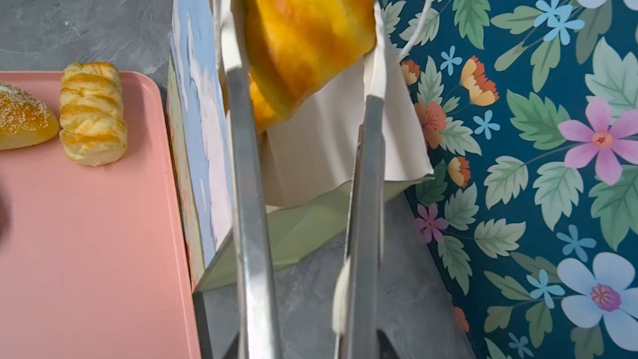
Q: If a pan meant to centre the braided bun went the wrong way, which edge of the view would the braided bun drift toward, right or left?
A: left
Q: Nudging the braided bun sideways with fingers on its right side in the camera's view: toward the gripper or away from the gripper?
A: away from the gripper
